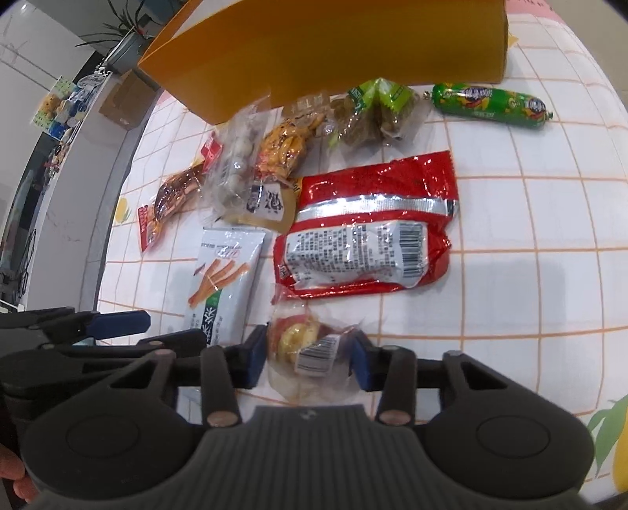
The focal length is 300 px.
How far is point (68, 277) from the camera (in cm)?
107.8
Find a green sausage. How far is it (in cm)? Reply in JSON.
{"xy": [463, 100], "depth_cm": 15.4}
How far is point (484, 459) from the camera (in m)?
0.040
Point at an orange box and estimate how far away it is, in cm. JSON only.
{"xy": [291, 48], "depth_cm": 17.4}
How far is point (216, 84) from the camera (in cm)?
21.6
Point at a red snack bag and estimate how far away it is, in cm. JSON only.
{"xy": [367, 231], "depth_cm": 15.3}
